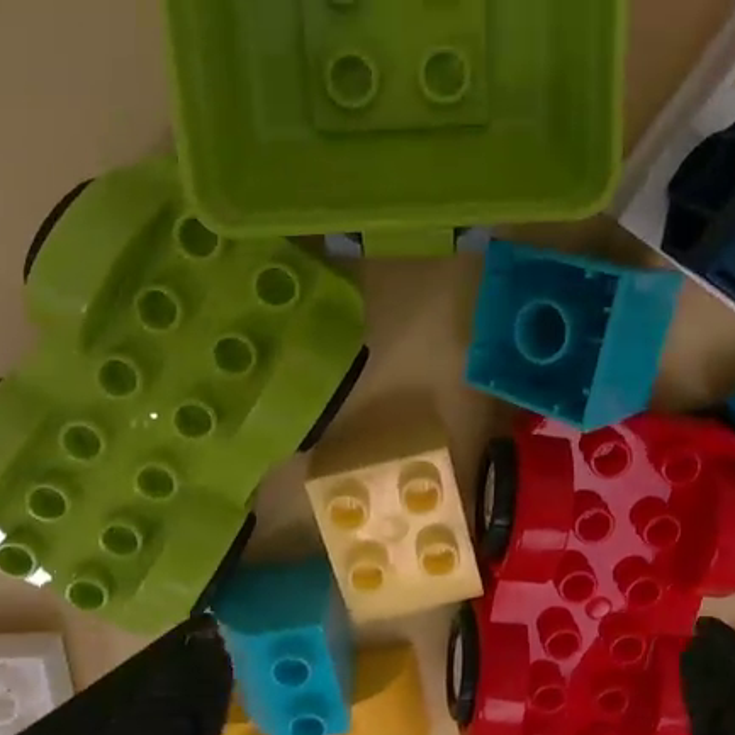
Question: Which is nearer the fingertip pads, the orange-yellow curved block at 374,722 or the pale yellow block at 398,567?
Answer: It's the pale yellow block that's closer.

Question: Estimate the sideways and vertical offset of the teal block at 287,661 from the gripper's line of sight. Use millimeters.
Answer: The offset is 37 mm left and 43 mm down.

Question: How much more must the gripper move forward for its fingers to be level with the teal block at 287,661? Use millimeters.
Answer: Estimated 39 mm.

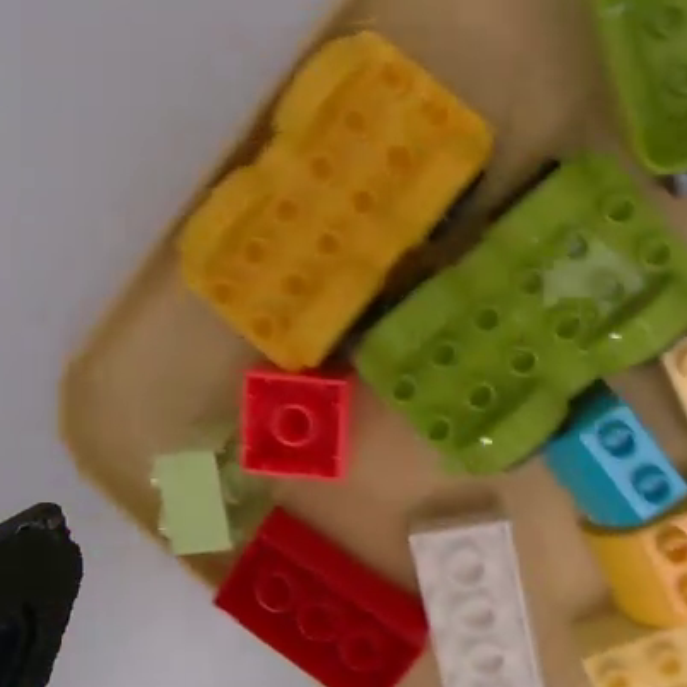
Question: Which is nearer the fingertip pads, the white block at 482,614 or the blue block at 619,460?
Answer: It's the blue block that's closer.

